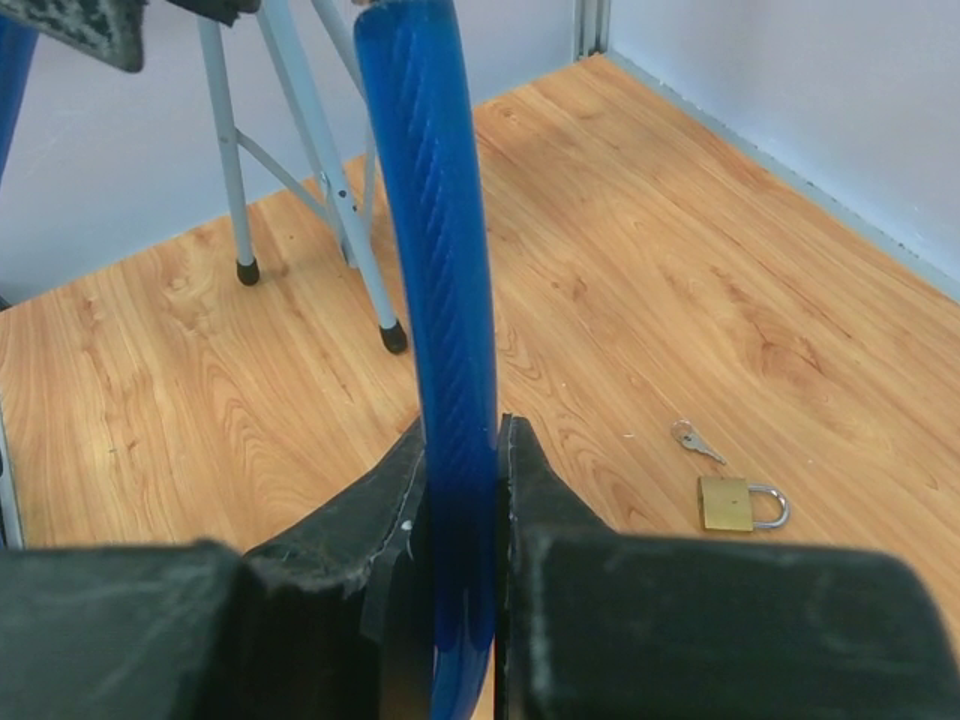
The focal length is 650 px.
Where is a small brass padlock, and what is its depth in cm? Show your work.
Position in the image: (722, 491)
Edge pixels: (701, 502), (788, 506)
Apparent size = sqrt((788 - 701)^2 + (506 - 502)^2) = 87 px
Actual size ≈ 6.0 cm
Depth = focal length * actual size / apparent size = 650 * 6.0 / 87 = 44.8 cm
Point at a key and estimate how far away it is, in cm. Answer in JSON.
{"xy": [687, 435], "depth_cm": 46.8}
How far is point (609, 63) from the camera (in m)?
0.757
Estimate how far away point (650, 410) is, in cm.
48.3
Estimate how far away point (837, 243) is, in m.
0.565
